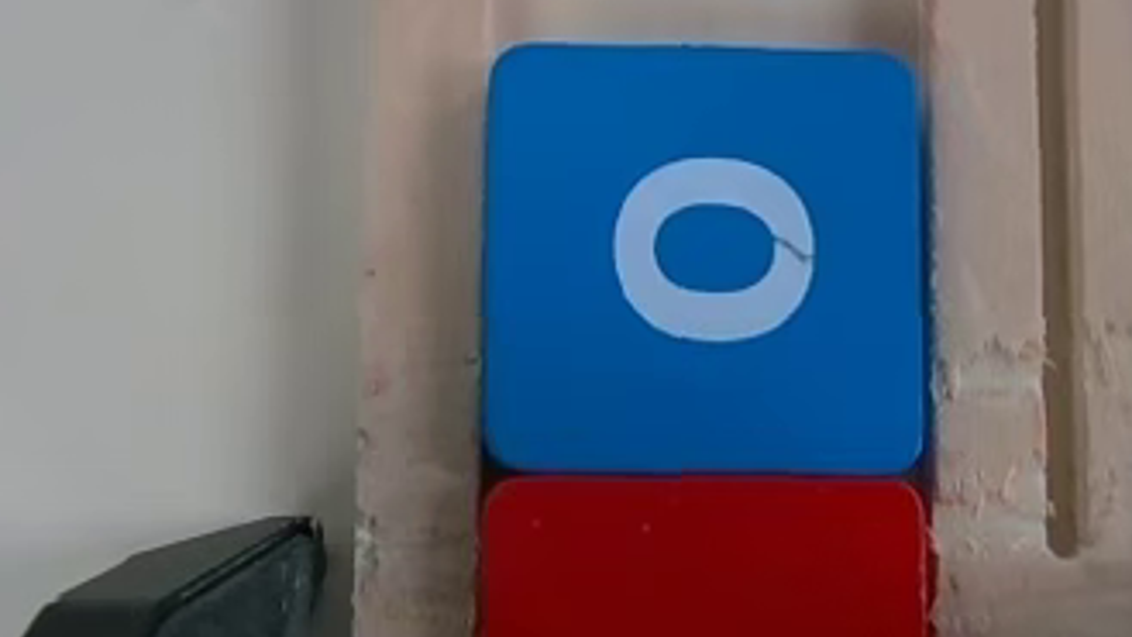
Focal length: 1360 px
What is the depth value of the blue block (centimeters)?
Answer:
approximately 9.7 centimetres
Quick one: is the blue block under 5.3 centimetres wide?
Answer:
yes
